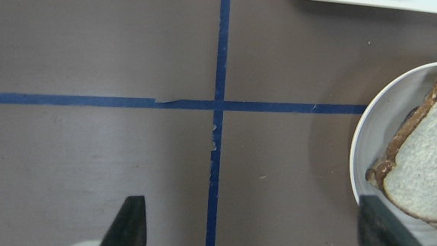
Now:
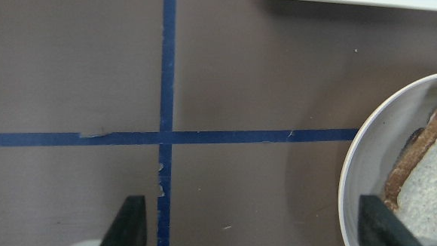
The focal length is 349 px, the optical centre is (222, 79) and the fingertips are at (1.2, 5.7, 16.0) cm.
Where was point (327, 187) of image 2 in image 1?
[341, 150]
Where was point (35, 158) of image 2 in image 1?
[122, 116]
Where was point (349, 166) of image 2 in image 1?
[359, 134]
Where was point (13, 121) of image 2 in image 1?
[106, 87]
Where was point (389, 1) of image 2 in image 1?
[398, 4]
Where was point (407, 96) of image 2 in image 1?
[408, 80]
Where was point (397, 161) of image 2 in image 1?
[397, 131]
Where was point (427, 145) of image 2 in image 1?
[420, 117]
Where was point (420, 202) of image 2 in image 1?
[413, 162]
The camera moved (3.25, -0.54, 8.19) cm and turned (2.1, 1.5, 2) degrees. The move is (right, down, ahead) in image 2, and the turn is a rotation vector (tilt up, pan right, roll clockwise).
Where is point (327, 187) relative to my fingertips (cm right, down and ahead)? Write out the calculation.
In image 1: (341, 150)
Lens distortion: small
Without the rotation = (341, 150) rotated by (-2.1, -1.5, -2) degrees = (334, 159)
Disparity in y = 159 - 187 = -28 px
Pixels from centre = 159 - 79 = 80 px
Depth = (focal length × move down - pixels from centre × move ahead) / disparity = (349 × (-0.54) - 80 × 8.19) / (-28) = (-188.46 - 655.2) / (-28) = -843.66 / (-28) = 30.1 cm
Right of the camera = (x - centre x) × depth / focal length = (327 - 222) × 30.1 / 349 = 9.1 cm
Down from the camera = (y - centre y) × depth / focal length = (187 - 79) × 30.1 / 349 = 9.3 cm
Offset = (right, down, depth) - fingertips = (9.1, 9.3, 30.1) - (1.2, 5.7, 16.0) = (7.9, 3.6, 14.1) cm
Is that point where the fingertips would close? no
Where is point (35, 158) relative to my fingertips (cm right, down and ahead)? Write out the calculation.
In image 1: (122, 116)
Lens distortion: small
Without the rotation = (122, 116) rotated by (-2.1, -1.5, -2) degrees = (113, 133)
Disparity in x = 113 - 35 = 78 px
Pixels from centre = 113 - 222 = -109 px
Depth = (focal length × move right - pixels from centre × move ahead) / disparity = (349 × 3.25 - (-109) × 8.19) / 78 = (1134.25 - (-892.71)) / 78 = 2026.96 / 78 = 26.0 cm
Right of the camera = (x - centre x) × depth / focal length = (35 - 222) × 26.0 / 349 = -13.9 cm
Down from the camera = (y - centre y) × depth / focal length = (158 - 79) × 26.0 / 349 = 5.9 cm
Offset = (right, down, depth) - fingertips = (-13.9, 5.9, 26.0) - (1.2, 5.7, 16.0) = (-15.1, 0.2, 10.0) cm
Is that point where the fingertips would close? no
